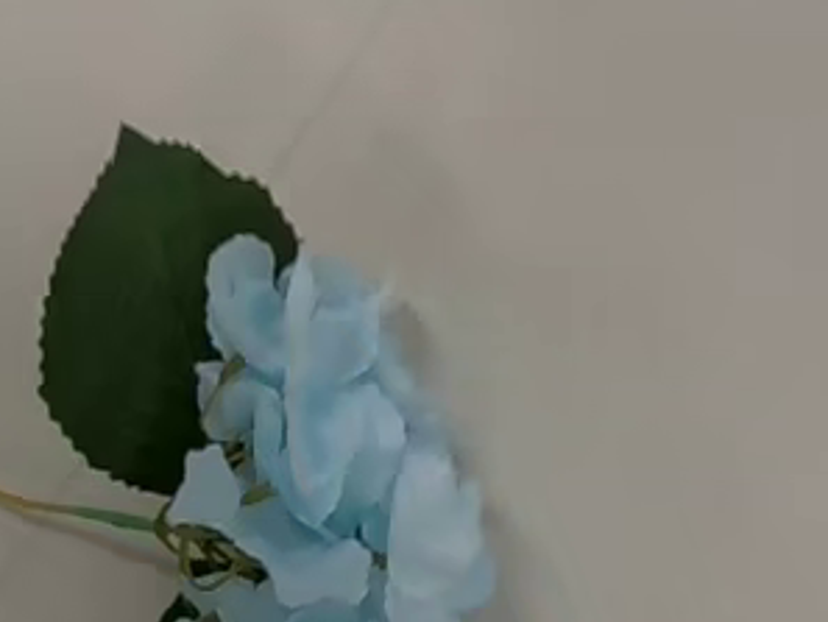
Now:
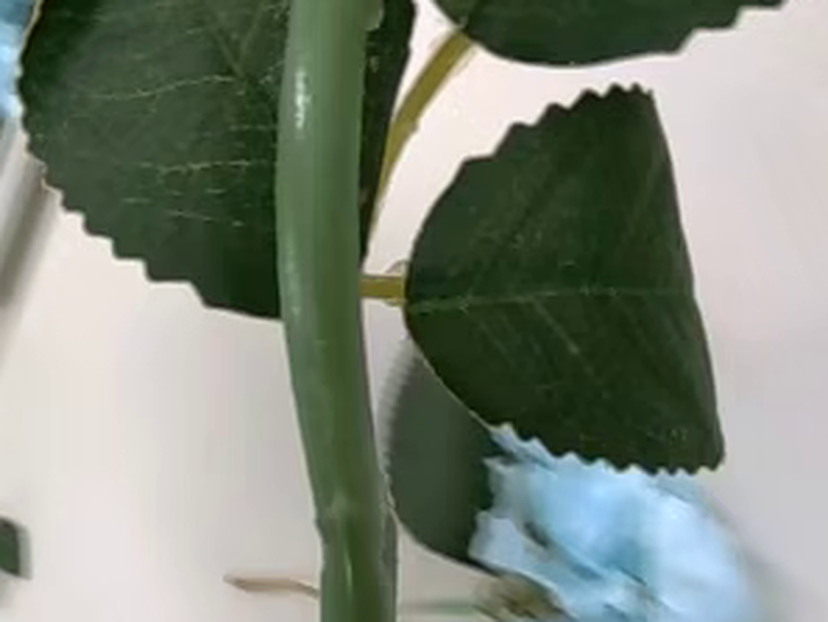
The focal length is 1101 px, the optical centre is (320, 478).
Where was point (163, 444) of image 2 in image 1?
out of view
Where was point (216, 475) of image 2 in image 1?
out of view
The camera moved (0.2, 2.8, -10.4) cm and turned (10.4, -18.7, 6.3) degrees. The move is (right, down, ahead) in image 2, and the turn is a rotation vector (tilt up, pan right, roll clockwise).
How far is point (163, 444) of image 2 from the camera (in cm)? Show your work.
In image 1: out of view, so can't triangulate
Estimated depth ≈ 68.5 cm
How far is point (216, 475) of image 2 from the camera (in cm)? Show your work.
In image 1: out of view, so can't triangulate
Estimated depth ≈ 64.1 cm
